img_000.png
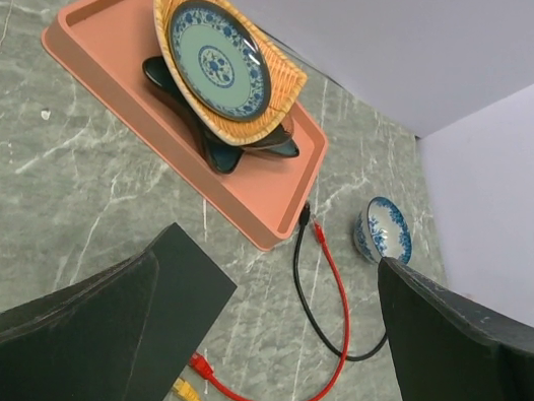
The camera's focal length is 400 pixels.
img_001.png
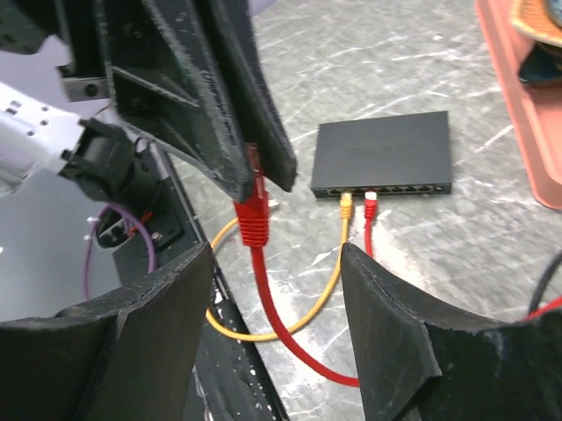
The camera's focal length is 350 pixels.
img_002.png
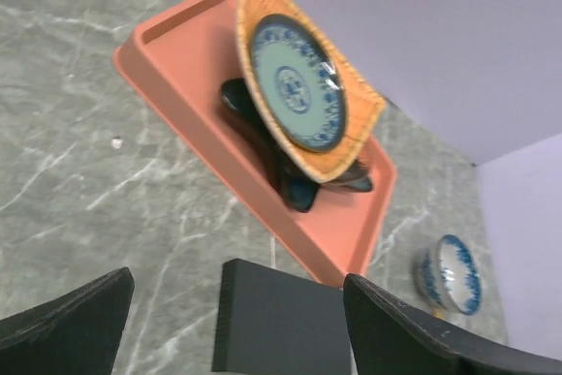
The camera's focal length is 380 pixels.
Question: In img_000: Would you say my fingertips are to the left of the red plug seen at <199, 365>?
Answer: No

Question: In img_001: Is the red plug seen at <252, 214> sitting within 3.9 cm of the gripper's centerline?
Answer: Yes

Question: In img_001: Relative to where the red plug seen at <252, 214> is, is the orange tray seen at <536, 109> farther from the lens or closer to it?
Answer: Farther

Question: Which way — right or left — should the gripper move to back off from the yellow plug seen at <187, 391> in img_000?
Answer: Right

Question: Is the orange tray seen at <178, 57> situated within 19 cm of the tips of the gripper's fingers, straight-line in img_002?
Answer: No

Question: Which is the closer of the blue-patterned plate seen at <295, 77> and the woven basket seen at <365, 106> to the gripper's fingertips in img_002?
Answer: The blue-patterned plate

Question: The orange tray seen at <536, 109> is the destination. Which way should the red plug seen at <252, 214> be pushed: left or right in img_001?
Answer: Right

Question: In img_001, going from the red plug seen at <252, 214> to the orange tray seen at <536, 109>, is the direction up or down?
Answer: Up

